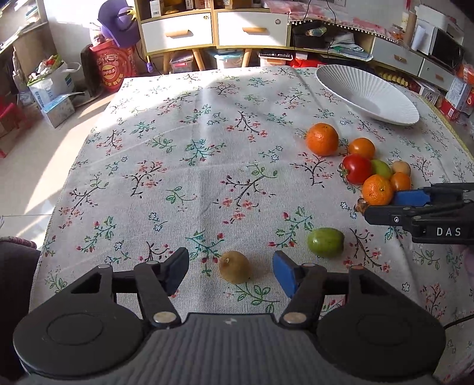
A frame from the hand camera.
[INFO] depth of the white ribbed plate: 340 millimetres.
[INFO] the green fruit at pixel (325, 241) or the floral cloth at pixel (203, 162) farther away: The floral cloth.
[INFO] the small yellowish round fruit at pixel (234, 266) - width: 26 millimetres.
